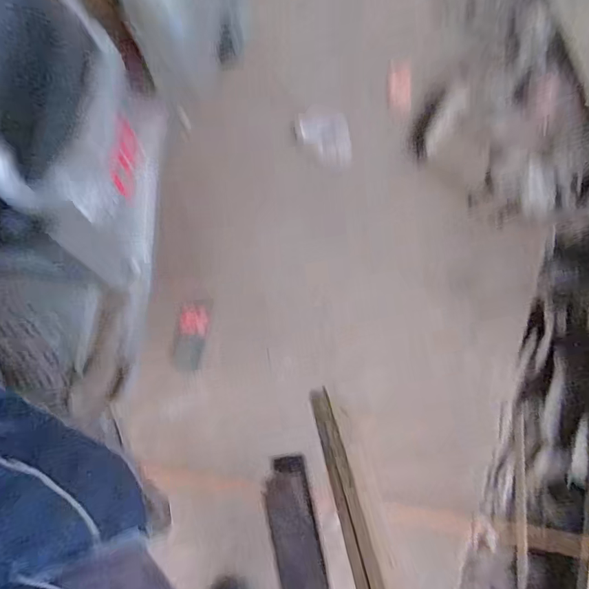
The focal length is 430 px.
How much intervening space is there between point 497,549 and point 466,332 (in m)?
0.51

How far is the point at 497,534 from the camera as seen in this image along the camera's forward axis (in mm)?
1014

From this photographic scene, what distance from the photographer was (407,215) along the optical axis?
1103 mm

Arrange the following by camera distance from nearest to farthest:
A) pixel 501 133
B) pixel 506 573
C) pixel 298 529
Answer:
pixel 298 529, pixel 506 573, pixel 501 133

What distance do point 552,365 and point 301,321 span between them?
0.65 metres

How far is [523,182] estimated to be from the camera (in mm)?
1107

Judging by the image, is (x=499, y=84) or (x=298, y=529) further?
(x=499, y=84)

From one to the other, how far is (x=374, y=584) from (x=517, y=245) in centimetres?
96.2

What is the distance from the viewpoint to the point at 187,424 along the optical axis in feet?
3.45

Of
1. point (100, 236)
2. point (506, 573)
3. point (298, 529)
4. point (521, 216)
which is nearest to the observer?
point (298, 529)

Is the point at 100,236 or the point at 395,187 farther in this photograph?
the point at 395,187

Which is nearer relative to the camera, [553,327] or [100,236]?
[100,236]

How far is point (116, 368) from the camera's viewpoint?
833 mm

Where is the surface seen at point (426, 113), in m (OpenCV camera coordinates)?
(0.374, -0.514, 1.223)

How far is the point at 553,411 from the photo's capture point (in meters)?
1.06

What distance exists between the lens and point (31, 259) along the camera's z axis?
850 millimetres

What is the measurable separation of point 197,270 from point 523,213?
2.791 feet

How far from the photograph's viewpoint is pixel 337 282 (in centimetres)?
108.4

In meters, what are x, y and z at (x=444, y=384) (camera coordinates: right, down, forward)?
(0.374, 0.223, 1.073)

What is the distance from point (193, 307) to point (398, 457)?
24.48 inches

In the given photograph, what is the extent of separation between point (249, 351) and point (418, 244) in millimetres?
507

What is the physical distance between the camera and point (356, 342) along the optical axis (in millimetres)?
1072

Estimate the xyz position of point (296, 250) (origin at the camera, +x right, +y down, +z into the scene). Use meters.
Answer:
(0.004, -0.112, 1.107)
